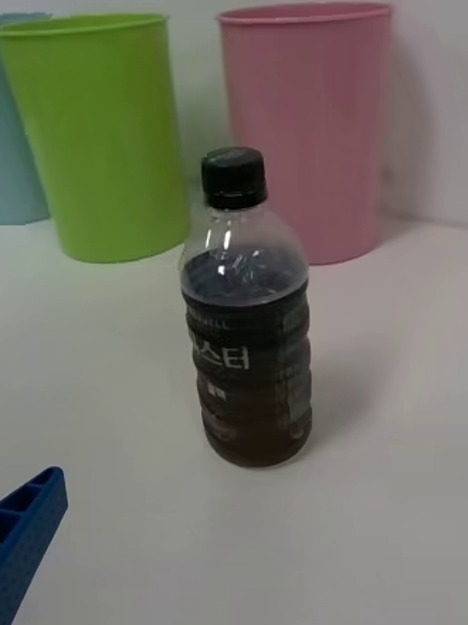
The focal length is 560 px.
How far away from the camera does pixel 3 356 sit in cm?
46.1

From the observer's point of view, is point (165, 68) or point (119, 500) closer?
point (119, 500)

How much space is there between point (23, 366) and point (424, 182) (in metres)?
0.443

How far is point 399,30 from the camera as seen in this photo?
53.7 cm

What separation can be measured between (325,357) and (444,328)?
0.105 metres

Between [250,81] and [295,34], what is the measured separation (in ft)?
0.184

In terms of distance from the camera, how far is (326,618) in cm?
25.4

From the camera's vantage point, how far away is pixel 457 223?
60.1 cm

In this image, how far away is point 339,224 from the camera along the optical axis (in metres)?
0.530

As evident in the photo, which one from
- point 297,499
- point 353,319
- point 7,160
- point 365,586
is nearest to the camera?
point 365,586

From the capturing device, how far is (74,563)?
0.293 m

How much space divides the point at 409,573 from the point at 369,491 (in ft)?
0.174

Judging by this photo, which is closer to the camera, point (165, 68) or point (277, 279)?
point (277, 279)

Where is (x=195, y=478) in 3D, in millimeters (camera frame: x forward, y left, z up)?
(334, 23, -99)

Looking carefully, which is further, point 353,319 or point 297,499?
point 353,319

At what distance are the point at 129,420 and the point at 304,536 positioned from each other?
0.147 m

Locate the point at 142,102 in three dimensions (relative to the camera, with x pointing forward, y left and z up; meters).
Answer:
(0.521, 0.084, 0.193)

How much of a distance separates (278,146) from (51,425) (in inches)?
11.69

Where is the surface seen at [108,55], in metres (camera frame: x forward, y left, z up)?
(0.486, 0.107, 0.220)

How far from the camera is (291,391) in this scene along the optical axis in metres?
0.312

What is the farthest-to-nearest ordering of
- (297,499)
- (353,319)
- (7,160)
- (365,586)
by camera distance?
(7,160) → (353,319) → (297,499) → (365,586)

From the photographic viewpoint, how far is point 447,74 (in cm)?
53.3

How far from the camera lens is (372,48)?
0.457 meters
